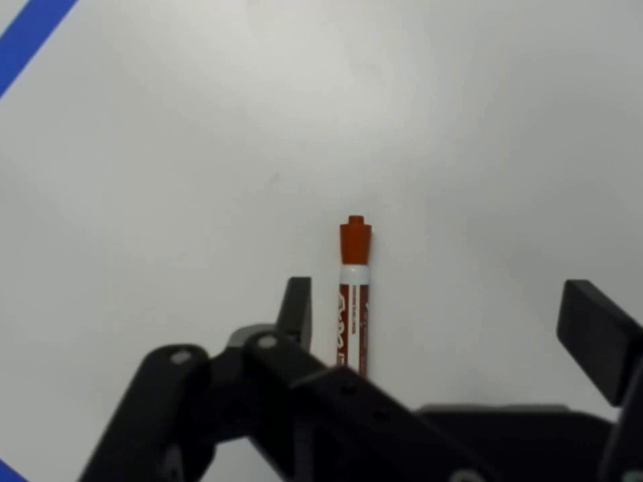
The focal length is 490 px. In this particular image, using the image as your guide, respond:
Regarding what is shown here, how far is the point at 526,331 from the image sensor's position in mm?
287

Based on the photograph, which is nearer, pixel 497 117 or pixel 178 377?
pixel 178 377

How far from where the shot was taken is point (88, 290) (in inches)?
11.87

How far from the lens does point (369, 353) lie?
0.960 feet

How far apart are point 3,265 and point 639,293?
38.1cm

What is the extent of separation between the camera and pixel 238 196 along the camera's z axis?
298mm

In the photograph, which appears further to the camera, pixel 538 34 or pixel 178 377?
pixel 538 34

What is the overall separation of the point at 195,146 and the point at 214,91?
3.5 cm

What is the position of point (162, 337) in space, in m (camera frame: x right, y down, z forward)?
(-0.095, 0.058, 0.299)

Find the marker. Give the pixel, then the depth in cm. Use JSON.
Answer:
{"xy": [355, 295], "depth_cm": 28.6}

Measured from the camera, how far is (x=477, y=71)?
29.2cm

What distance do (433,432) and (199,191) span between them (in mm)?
247

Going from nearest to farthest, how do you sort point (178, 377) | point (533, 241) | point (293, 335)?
point (178, 377) < point (293, 335) < point (533, 241)

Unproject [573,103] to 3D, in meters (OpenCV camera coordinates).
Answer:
(0.151, -0.082, 0.288)

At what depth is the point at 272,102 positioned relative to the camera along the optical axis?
29.8 centimetres

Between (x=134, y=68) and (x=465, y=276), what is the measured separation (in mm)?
235

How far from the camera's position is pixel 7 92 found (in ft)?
1.007

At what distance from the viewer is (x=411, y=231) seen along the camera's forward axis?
0.959 ft
